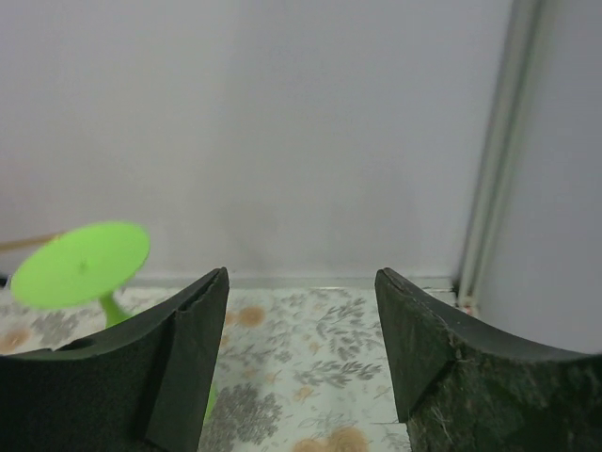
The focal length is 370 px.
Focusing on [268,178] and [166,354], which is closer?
[166,354]

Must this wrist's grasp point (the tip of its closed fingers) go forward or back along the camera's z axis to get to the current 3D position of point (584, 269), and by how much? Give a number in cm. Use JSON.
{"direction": "forward", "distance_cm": 14.5}

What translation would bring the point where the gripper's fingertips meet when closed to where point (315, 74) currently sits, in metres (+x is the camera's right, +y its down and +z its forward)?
(0.013, -0.190, 0.257)

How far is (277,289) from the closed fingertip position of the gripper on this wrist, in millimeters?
430

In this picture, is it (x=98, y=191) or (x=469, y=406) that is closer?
(x=469, y=406)

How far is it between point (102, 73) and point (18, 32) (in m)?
0.09

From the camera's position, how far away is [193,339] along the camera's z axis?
0.342 feet

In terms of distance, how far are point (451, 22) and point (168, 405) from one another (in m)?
0.41

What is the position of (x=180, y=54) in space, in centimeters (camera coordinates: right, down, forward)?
(-13.8, -19.5, 40.6)

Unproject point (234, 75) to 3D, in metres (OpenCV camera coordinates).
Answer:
(-0.079, -0.174, 0.415)

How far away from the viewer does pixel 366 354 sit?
1.517 ft

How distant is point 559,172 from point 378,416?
0.995 feet

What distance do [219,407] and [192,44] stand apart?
0.41 m

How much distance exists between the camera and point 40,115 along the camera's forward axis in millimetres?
468

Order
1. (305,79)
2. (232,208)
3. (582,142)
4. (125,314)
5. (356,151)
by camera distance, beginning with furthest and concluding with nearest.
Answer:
(232,208) > (356,151) > (305,79) > (582,142) > (125,314)

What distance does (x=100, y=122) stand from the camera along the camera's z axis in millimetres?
467

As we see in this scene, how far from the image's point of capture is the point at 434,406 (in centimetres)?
8.5

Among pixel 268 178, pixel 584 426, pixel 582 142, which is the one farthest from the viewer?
pixel 268 178

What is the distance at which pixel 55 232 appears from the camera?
1.955 ft

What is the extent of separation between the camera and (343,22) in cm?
37.2

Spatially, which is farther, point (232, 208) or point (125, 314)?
point (232, 208)

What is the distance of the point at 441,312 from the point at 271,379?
39.5 cm

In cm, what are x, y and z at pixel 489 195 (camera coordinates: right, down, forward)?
(22.8, -4.3, 45.0)

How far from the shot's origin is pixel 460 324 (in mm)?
88

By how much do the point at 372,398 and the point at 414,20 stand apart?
0.41m

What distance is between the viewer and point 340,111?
42.9 cm

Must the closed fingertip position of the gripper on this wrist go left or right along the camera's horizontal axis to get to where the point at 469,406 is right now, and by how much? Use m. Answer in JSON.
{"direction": "right", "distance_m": 0.031}
